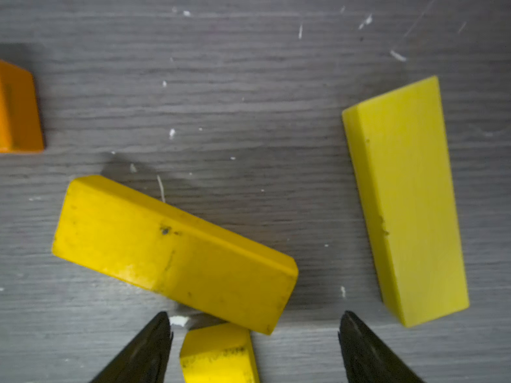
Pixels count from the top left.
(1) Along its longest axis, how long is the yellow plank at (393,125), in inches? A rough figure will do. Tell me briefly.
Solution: A ruler laid along the yellow plank at (393,125) would read about 3 inches.
